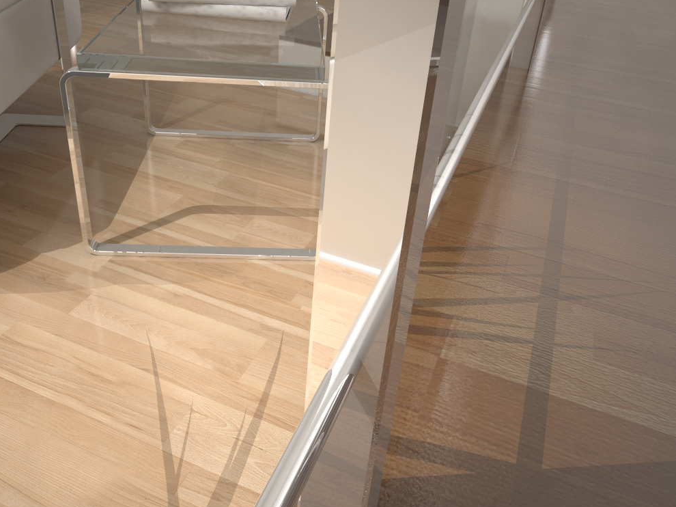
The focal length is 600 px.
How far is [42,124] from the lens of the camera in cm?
156

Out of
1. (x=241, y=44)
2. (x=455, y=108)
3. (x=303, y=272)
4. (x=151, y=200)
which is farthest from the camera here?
(x=455, y=108)

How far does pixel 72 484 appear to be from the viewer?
80cm

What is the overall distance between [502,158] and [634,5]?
0.97 m

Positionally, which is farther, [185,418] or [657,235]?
[185,418]

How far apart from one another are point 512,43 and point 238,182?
0.95 meters

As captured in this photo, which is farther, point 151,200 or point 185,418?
point 151,200

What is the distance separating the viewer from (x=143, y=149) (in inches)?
59.1

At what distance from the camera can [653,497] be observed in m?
0.32

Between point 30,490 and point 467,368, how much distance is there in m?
0.65

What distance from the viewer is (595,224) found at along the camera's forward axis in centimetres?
52

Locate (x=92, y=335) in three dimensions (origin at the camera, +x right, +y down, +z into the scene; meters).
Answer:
(-0.39, 0.13, 0.99)

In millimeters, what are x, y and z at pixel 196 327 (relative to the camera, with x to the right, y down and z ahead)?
(-235, 120, 1023)

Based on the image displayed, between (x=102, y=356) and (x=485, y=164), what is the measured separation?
2.21ft

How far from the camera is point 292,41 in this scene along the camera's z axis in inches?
41.3

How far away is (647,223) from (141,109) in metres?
1.49

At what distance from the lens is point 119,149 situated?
149cm

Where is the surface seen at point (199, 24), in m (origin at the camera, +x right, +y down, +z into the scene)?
(-0.27, -0.44, 1.09)

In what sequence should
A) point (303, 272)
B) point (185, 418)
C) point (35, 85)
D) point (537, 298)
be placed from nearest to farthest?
point (537, 298) < point (185, 418) < point (303, 272) < point (35, 85)

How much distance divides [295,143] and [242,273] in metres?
0.57

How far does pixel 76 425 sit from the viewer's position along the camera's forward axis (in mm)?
861

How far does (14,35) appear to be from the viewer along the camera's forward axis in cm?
120

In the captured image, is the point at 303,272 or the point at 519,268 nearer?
the point at 519,268
